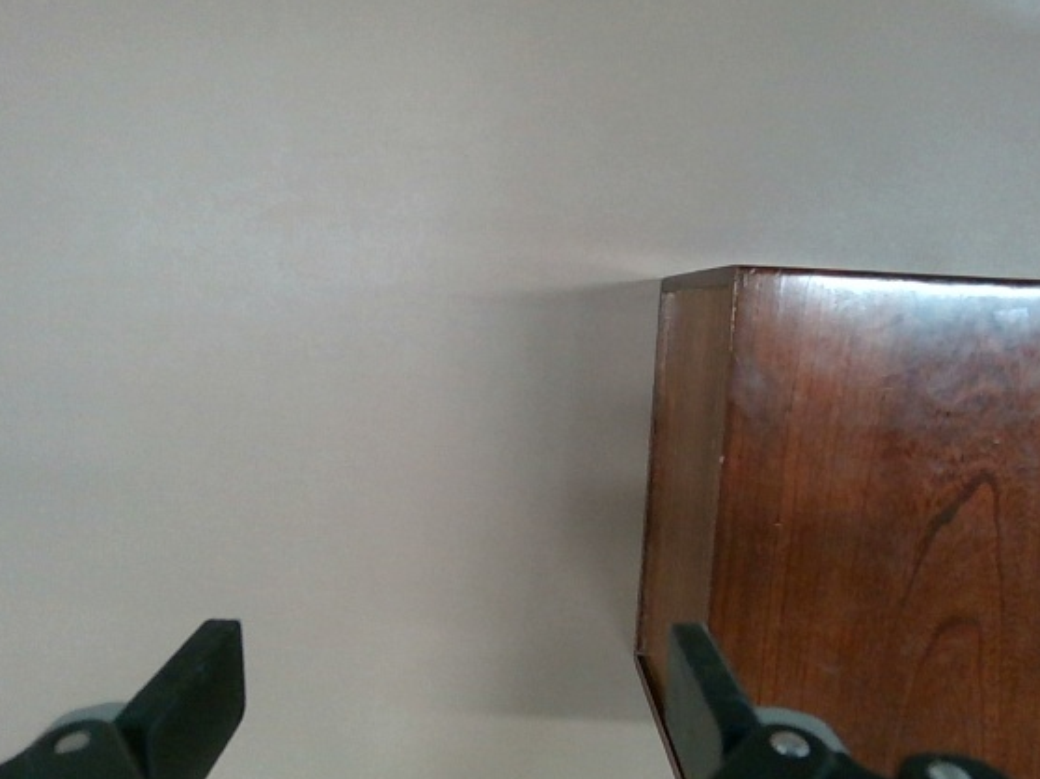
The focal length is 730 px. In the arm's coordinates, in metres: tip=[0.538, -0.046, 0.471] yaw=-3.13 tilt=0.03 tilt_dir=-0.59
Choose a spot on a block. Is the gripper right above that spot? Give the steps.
Block: pixel (869, 478)
Where the gripper would land: (500, 419)
Gap right in the picture ≈ 0.223 m
Gap up in the picture ≈ -0.015 m
Picture right, in the arm's axes = (cos(yaw), sin(yaw)) = (cos(-3.13), sin(-3.13)) = (-1.000, -0.012)
Picture up, in the arm's axes = (-sin(yaw), cos(yaw)) = (0.012, -1.000)
Move = gap right · picture right + gap up · picture up = 0.223 · (-1.000, -0.012) + (-0.015) · (0.012, -1.000) = (-0.223, 0.012) m
Target = tip + move = (0.538, -0.046) + (-0.223, 0.012) = (0.315, -0.034) m
Distance to move = √((-0.223)² + 0.012²) = 0.223 m
Lined up (within 0.02 m)? 0.223 ≥ 0.02, so no
